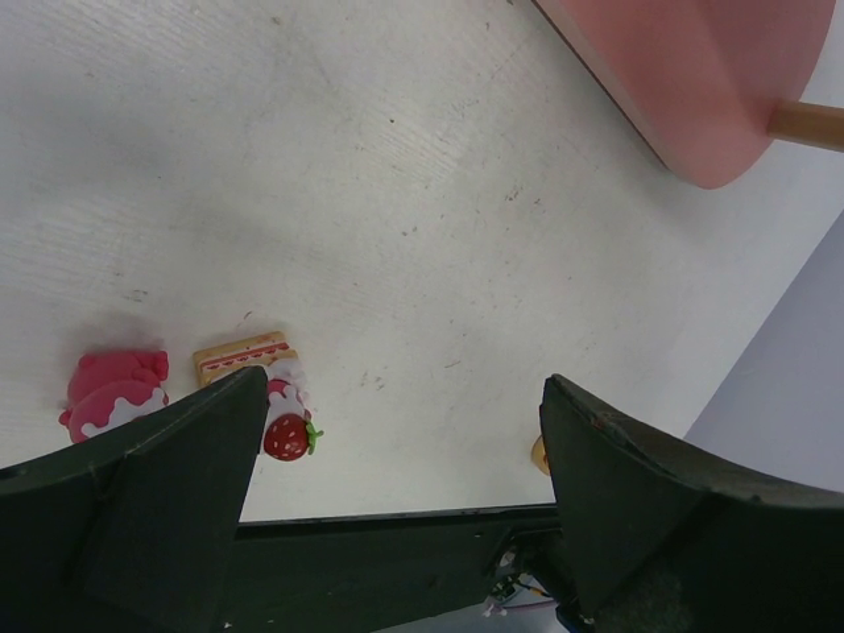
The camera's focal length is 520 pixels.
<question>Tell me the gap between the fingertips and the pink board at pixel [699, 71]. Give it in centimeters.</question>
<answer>31.6</answer>
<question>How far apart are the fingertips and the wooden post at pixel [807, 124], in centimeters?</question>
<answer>44.0</answer>
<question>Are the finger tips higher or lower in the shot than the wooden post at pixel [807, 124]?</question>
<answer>lower</answer>
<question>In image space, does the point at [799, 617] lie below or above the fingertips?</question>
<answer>below</answer>
